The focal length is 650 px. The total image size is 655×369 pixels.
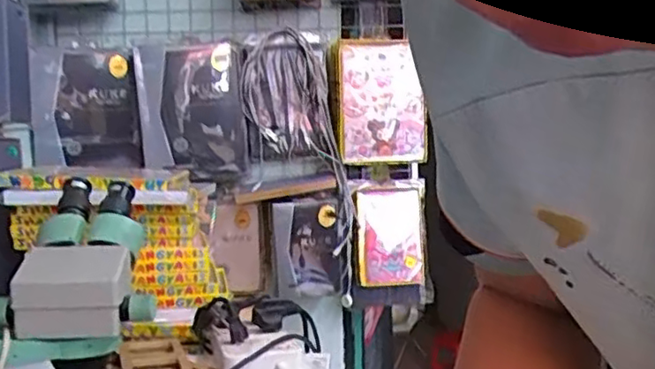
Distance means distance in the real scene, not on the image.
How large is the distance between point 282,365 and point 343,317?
0.770 m

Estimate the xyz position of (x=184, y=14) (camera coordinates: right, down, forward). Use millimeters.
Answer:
(-318, -379, 1442)

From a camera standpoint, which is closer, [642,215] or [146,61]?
[642,215]

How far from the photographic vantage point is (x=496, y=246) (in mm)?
392

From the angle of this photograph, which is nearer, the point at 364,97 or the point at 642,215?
the point at 642,215

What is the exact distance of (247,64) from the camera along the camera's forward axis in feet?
4.586

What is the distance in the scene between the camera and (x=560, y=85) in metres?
0.271

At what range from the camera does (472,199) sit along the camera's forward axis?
368 millimetres

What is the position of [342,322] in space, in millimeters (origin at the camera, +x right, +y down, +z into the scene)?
(35, 329, 1538)

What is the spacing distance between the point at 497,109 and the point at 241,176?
1144 millimetres

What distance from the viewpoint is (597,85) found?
257mm

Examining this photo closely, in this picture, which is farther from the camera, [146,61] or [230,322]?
[146,61]

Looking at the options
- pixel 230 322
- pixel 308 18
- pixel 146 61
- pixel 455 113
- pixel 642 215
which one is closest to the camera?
pixel 642 215

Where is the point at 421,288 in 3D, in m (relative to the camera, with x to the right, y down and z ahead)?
(0.217, 0.240, 1.493)

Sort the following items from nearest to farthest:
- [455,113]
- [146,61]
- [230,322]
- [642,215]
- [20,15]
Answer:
[642,215], [455,113], [230,322], [20,15], [146,61]

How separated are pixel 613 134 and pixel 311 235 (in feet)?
4.009

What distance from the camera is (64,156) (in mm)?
1339

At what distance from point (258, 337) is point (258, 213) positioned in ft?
1.938

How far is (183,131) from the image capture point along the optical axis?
57.19 inches

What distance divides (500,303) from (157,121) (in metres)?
1.039

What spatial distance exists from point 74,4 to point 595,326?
4.183 feet

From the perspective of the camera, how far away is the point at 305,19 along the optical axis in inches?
58.37

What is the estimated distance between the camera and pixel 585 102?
0.264 metres
